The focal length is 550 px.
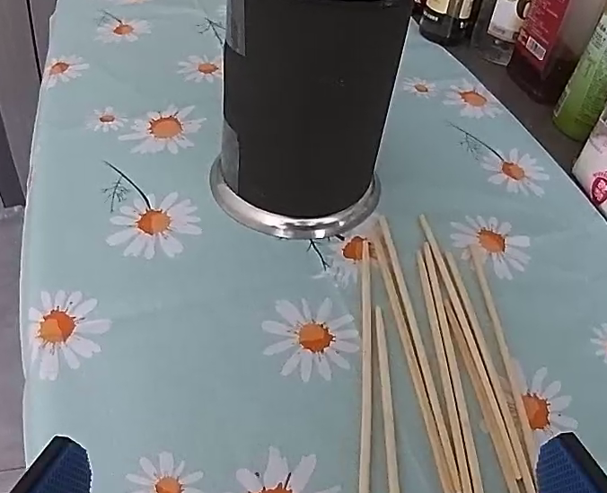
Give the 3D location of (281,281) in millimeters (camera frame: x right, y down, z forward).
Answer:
(-13, 21, 335)

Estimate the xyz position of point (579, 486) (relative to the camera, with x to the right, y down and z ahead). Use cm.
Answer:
(5.1, 4.4, 8.7)

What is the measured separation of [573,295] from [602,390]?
7.5 cm

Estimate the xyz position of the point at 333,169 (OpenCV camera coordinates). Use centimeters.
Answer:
(1.8, -4.7, 33.6)

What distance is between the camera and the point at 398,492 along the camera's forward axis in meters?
0.25

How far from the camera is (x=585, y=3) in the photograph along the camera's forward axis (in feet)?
1.49

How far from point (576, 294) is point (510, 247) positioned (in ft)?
0.19

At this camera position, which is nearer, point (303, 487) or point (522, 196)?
point (303, 487)

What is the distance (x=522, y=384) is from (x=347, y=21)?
0.22 metres

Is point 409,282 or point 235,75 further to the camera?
point 409,282

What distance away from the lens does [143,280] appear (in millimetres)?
323

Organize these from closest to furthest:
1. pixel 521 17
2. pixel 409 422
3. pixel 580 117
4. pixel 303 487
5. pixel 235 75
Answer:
pixel 303 487 → pixel 409 422 → pixel 235 75 → pixel 580 117 → pixel 521 17

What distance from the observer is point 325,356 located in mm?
301

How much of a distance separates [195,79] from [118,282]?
9.34 inches

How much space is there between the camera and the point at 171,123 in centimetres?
43.4

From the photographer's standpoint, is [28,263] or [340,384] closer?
[340,384]

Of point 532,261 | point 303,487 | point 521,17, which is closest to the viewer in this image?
point 303,487

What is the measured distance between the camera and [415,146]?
0.45m

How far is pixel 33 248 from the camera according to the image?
0.33 meters

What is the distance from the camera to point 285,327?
31.1 cm

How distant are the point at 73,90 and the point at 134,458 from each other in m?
0.35

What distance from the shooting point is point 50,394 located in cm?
26.5

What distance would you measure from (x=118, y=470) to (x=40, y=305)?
0.12m
